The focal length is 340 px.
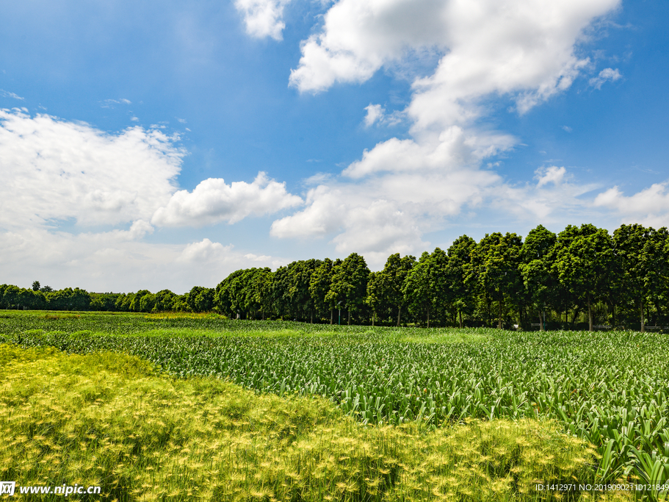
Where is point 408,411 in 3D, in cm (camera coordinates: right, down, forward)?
(136, 300, 636)

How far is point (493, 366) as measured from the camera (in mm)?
10870

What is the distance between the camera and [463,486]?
3528 mm

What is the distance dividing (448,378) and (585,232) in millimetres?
38816

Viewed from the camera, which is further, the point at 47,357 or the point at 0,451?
the point at 47,357

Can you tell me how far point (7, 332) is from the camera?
2223 cm

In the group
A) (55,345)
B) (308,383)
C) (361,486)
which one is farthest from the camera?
(55,345)

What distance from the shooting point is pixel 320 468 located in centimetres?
363

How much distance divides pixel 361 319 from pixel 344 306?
7393 millimetres

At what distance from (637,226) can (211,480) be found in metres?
45.8

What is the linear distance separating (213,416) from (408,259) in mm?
49527

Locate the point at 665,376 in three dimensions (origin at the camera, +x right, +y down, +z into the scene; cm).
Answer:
(930, 356, 994)

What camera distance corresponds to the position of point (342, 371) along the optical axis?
392 inches

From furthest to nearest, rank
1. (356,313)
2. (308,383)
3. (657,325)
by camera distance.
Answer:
(356,313) > (657,325) > (308,383)

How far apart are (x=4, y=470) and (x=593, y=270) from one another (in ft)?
143

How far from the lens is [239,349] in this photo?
51.1 feet

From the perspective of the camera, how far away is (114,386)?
7.04m

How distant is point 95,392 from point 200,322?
39.8 m

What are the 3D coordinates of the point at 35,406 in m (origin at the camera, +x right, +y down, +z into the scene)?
(-4.86, 2.54, 5.31)

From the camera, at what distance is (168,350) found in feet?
47.6

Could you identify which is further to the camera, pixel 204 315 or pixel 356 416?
pixel 204 315

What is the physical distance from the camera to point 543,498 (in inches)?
141

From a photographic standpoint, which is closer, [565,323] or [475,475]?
[475,475]
